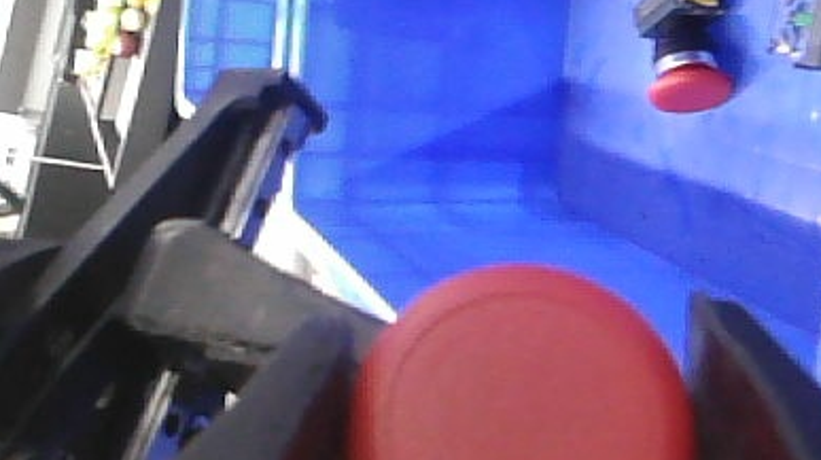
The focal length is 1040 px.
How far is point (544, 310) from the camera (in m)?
0.105
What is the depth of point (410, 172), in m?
0.565
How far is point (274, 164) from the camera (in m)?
0.220
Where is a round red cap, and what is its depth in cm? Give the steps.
Position in the image: (525, 444)
Endpoints: (346, 450), (694, 450)
Size in pixels = 694 - 346 = 348 px
Physical size ≈ 3.4 cm
Depth = focal length × physical size / size in pixels = 1040 × 3.4 / 348 = 10.2 cm
